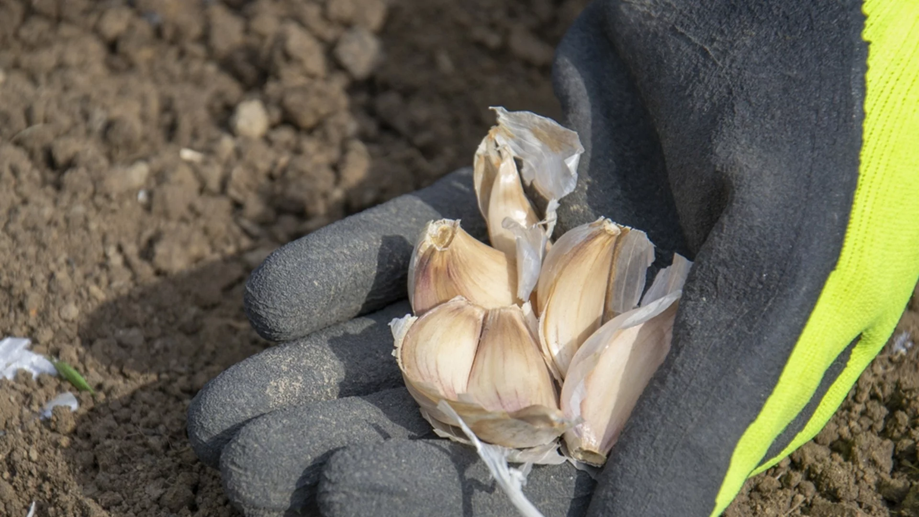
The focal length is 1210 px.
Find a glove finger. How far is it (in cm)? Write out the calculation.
Location: (352, 262)
Edges: (251, 321), (471, 190)
Size in the image = √((471 - 251)² + (321 - 190)²) = 256 px
Actual size ≈ 4.8 cm
Distance from the camera = focal length × actual size / size in the image = 1210 × 4.8 / 256 = 22.7 cm
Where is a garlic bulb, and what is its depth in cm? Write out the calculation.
Location: (517, 342)
Edges: (530, 113), (533, 461)
Size in the image = √((533 - 530)² + (461 - 113)²) = 348 px
Actual size ≈ 6.0 cm
Distance from the camera = focal length × actual size / size in the image = 1210 × 6.0 / 348 = 20.9 cm
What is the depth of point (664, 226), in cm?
22.7
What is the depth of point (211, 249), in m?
0.271
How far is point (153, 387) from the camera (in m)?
0.242
